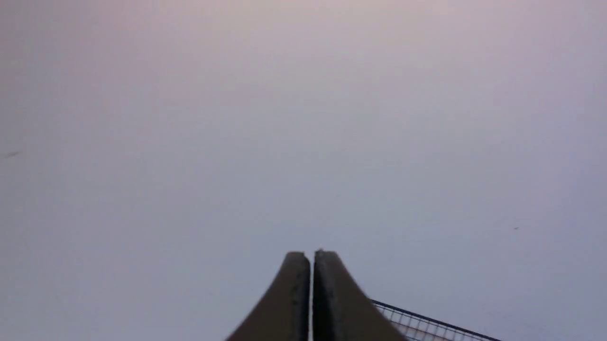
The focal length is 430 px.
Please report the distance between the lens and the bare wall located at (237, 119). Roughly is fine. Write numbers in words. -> Fifty-three centimetres
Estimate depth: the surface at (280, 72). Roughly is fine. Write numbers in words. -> Fifty-three centimetres
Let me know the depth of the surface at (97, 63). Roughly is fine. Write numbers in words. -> Fifty-one centimetres
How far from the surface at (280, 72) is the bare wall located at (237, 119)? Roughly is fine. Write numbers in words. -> Eight centimetres
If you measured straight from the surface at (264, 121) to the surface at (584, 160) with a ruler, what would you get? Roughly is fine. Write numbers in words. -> Forty-three centimetres
